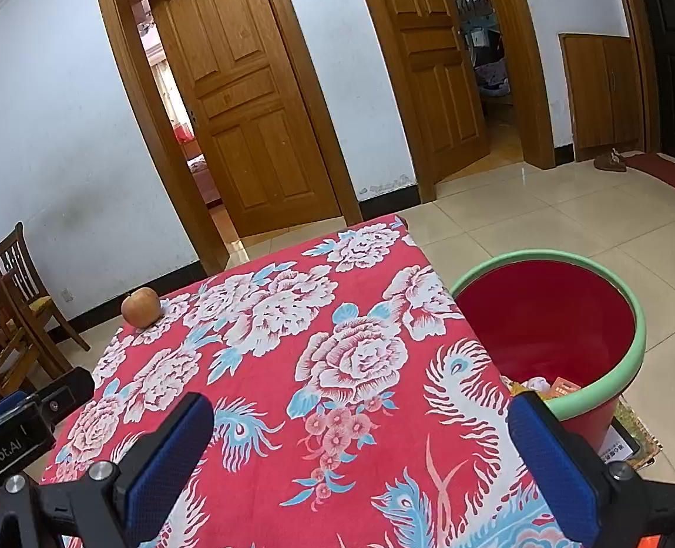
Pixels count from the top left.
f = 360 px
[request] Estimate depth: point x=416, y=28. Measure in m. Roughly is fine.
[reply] 1.84 meters
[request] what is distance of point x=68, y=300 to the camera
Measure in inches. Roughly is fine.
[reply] 80 inches
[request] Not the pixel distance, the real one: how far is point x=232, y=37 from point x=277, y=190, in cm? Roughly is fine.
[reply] 103 centimeters
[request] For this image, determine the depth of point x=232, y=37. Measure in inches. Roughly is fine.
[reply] 68 inches
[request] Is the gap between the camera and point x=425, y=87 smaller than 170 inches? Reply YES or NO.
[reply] YES
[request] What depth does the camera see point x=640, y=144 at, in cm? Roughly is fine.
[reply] 184 centimeters
